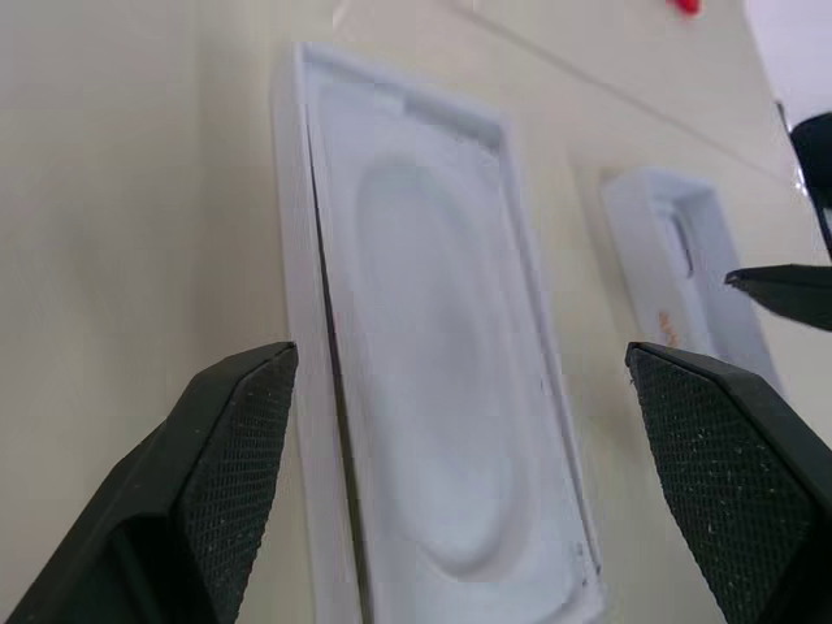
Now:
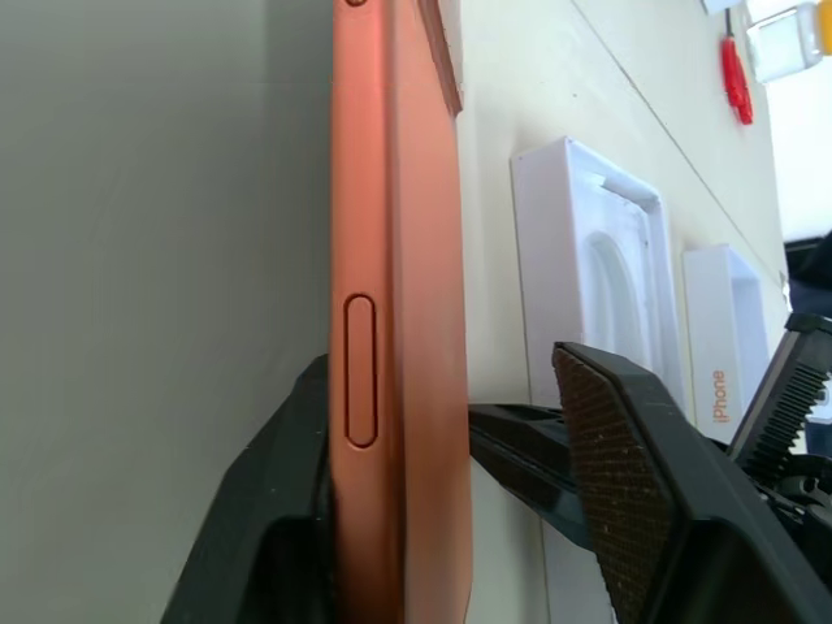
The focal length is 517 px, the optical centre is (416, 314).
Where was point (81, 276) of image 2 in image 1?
out of view
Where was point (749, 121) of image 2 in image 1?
[696, 10]
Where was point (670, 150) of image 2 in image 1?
[560, 73]
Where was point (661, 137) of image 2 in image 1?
[541, 62]
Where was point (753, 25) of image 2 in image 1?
out of view
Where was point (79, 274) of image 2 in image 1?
out of view
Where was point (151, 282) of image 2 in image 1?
out of view
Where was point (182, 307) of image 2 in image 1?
out of view
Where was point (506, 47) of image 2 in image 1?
[239, 25]
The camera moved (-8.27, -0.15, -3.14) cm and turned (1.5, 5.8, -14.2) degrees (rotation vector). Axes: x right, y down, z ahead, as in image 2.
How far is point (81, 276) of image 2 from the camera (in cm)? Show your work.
In image 1: out of view, so can't triangulate
Depth ≈ 7.8 cm
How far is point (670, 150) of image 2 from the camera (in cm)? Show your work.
In image 1: (560, 73)
Lens distortion: small
Without the rotation = (560, 73) rotated by (-1.5, -5.8, 14.2) degrees = (555, 130)
Parallax in x = 555 - 670 = -115 px
Pixels from centre = 555 - 416 = 139 px
Depth = (focal length × move right - pixels from centre × move ahead) / parallax = (517 × (-8.27) - 139 × (-3.14)) / (-115) = (-4275.59 - (-436.46)) / (-115) = -3839.13 / (-115) = 33.4 cm
